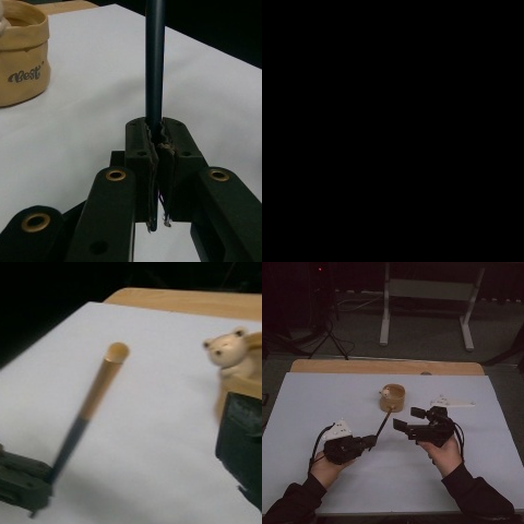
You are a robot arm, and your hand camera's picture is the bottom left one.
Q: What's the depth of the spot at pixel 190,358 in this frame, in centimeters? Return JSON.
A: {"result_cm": 39.8}
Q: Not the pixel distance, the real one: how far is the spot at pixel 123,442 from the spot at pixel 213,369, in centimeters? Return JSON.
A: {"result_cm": 14.2}
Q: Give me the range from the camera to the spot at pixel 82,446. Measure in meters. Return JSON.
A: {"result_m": 0.330}
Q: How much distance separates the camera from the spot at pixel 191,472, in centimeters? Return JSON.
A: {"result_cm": 28.1}
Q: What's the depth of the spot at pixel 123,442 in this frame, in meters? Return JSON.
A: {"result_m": 0.323}
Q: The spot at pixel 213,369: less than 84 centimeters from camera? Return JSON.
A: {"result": true}
